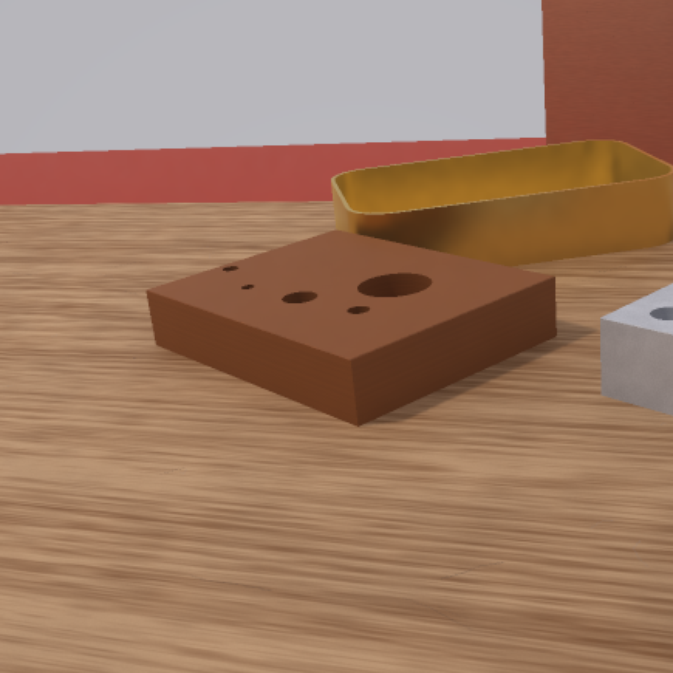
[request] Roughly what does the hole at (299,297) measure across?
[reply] 2.1 cm
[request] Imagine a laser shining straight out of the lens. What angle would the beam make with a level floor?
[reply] 20 degrees
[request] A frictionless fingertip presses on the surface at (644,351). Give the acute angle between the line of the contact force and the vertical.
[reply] 90 degrees
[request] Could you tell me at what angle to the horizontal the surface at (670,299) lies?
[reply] 1 degree
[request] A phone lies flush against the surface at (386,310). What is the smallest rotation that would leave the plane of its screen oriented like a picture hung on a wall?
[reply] 90 degrees
